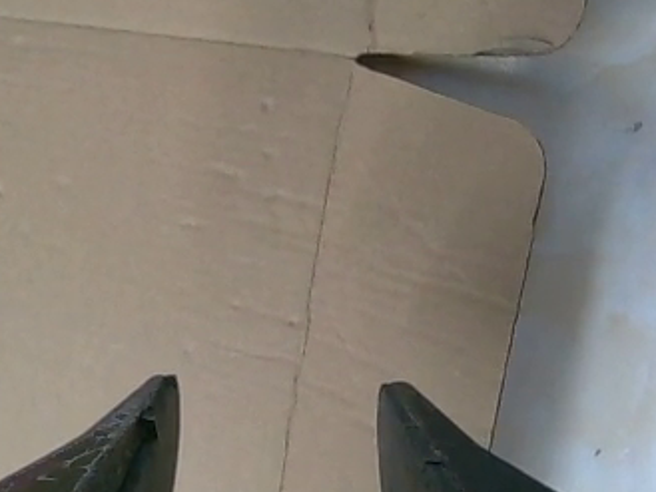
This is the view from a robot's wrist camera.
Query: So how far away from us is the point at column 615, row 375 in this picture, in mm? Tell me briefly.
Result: From the lens, the point at column 615, row 375 is about 208 mm away.
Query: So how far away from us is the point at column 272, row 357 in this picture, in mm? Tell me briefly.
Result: From the lens, the point at column 272, row 357 is about 208 mm away.
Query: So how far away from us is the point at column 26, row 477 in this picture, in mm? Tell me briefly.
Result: From the lens, the point at column 26, row 477 is about 90 mm away.
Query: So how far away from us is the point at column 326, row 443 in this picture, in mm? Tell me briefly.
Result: From the lens, the point at column 326, row 443 is about 203 mm away.
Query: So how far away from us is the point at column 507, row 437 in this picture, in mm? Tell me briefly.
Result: From the lens, the point at column 507, row 437 is about 227 mm away.
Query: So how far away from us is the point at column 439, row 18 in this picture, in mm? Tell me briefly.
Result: From the lens, the point at column 439, row 18 is about 188 mm away.
